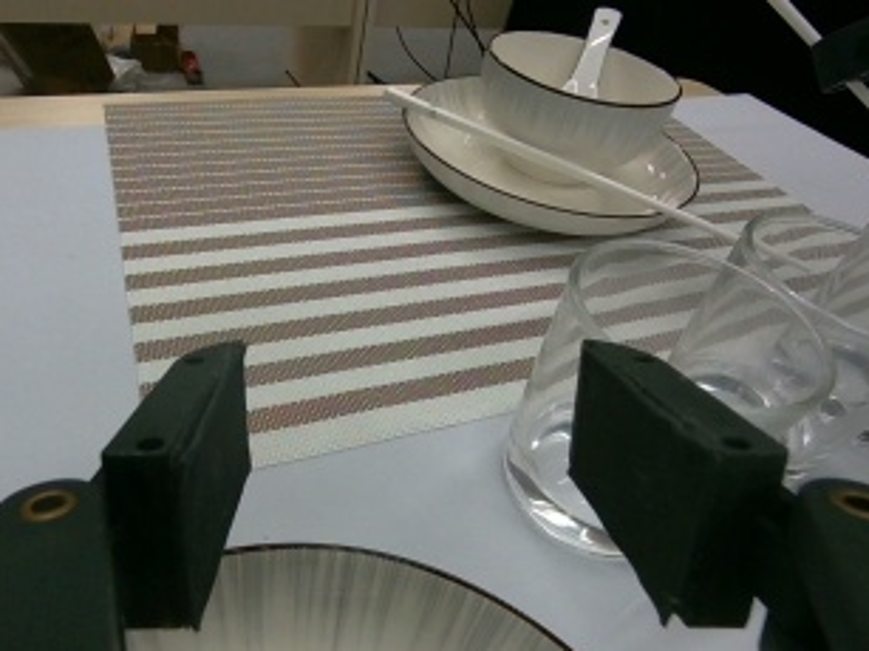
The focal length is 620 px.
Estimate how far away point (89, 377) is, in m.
0.234
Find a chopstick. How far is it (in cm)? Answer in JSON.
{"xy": [409, 103], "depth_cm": 36.4}
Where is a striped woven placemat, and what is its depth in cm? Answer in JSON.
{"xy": [307, 250], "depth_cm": 31.2}
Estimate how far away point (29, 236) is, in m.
0.290
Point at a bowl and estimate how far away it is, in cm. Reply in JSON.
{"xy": [593, 131], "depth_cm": 32.7}
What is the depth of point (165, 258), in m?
0.292
